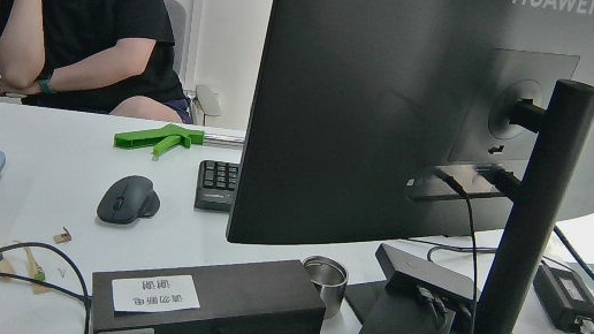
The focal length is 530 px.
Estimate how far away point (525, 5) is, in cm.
47.3
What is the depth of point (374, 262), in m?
0.743
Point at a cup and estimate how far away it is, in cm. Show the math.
Position in the image: (328, 274)
Edge pixels: (320, 256), (340, 306)
Apparent span = sqrt((340 - 320)^2 + (306 - 256)^2) = 54 px
Actual span: about 6.3 cm
Distance = focal length * actual span / apparent span = 530 * 6.3 / 54 = 61.8 cm
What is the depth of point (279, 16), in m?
0.405
